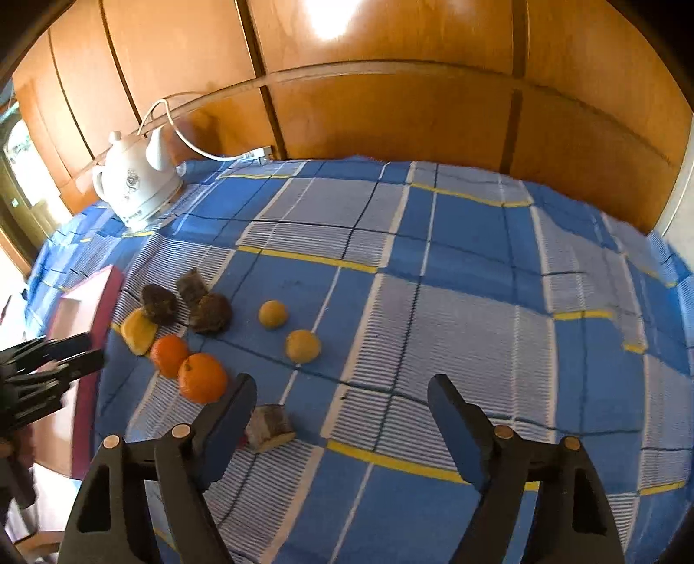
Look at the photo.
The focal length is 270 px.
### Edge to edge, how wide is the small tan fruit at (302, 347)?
Approx. 27 millimetres

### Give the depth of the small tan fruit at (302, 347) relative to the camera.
Approx. 195 millimetres

